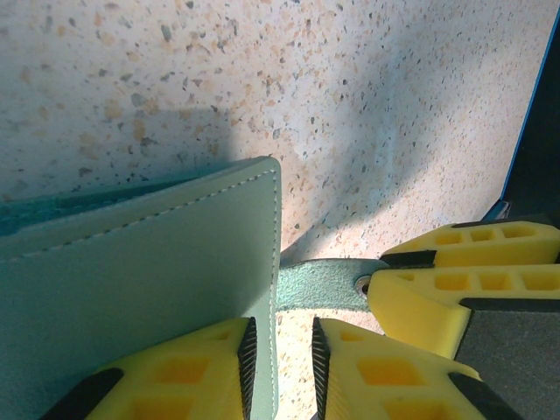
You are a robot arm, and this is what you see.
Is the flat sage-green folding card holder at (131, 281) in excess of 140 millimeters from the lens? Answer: nope
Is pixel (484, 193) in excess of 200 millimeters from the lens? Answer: yep
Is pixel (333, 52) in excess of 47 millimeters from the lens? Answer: yep
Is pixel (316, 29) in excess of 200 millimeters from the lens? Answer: nope
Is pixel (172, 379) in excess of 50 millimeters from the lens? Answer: yep
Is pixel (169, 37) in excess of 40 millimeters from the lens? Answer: yep
